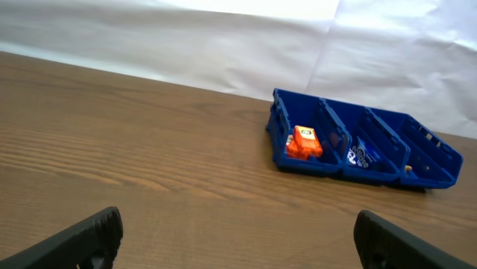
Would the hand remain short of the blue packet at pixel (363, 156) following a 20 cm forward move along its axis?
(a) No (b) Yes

b

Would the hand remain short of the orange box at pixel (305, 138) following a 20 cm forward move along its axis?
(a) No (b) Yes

b

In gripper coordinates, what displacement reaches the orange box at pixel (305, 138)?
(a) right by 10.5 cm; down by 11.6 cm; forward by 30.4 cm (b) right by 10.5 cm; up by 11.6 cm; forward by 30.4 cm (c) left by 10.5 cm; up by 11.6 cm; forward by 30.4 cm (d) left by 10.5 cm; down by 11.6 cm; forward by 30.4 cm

a

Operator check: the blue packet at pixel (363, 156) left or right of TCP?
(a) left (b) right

b

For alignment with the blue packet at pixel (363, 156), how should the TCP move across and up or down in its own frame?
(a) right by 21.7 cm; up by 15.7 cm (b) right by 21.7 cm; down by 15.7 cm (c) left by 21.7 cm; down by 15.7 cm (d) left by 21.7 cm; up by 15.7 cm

b

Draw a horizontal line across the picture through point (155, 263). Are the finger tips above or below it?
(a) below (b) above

b

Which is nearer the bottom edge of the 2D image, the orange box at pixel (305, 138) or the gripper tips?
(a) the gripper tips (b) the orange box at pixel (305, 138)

a

